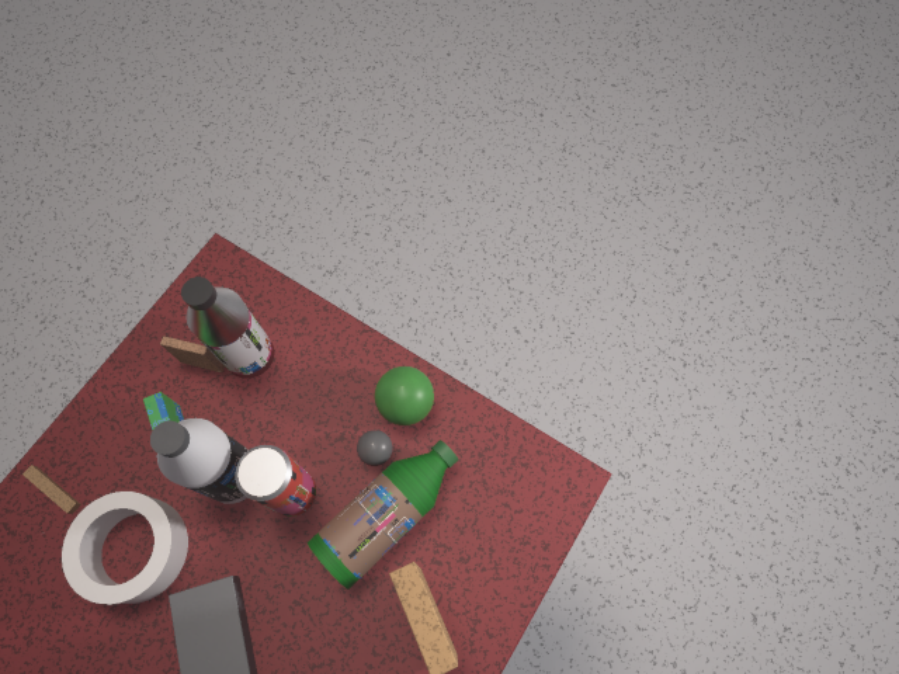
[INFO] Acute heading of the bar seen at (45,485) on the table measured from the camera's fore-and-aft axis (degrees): 53
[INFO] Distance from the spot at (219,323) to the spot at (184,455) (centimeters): 13.9
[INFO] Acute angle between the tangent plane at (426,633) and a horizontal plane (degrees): 0
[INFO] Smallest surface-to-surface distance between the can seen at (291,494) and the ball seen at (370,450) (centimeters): 5.6
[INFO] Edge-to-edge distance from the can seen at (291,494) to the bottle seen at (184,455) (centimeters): 1.4
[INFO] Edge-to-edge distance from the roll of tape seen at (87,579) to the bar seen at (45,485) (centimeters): 2.9
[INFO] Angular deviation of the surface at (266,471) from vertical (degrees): 90
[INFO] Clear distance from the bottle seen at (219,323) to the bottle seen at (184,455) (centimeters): 8.2
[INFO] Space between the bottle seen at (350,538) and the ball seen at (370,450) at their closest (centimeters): 1.0
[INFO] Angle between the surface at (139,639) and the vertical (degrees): 90
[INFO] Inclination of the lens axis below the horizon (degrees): 69
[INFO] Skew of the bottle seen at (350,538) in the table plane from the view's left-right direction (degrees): 44
